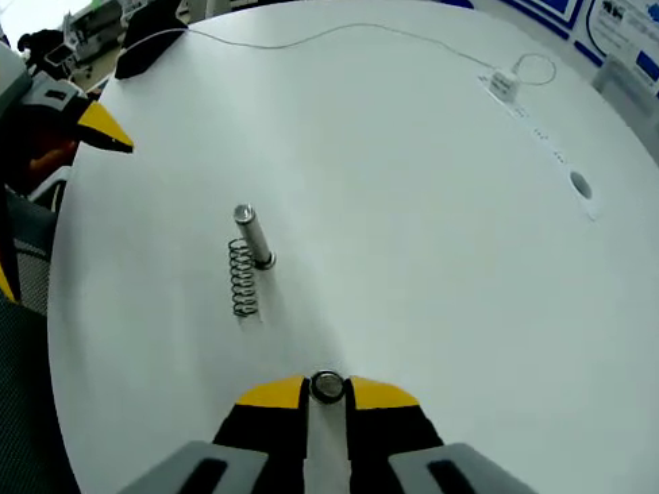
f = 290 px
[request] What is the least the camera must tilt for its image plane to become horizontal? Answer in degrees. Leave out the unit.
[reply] 27
